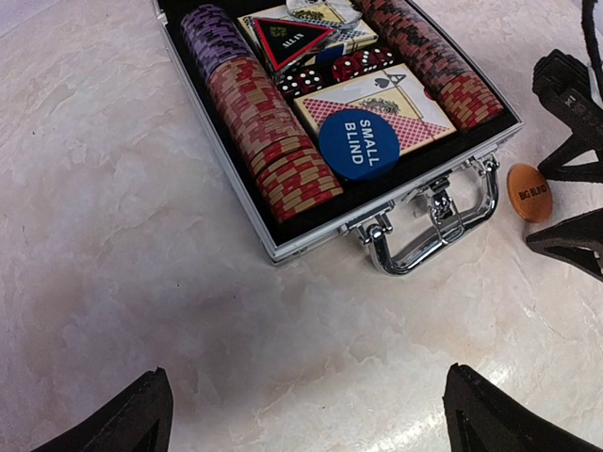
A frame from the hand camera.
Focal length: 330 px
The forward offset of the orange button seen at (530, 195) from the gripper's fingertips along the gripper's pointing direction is 0.143 metres.
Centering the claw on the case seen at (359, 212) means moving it 0.029 metres to the right and 0.019 metres up.
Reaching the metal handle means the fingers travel 0.092 metres to the right, 0.004 metres up and 0.108 metres forward.
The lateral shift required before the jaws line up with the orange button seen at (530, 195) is 0.178 metres to the right.
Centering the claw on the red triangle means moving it 0.011 metres to the right and 0.119 metres up.
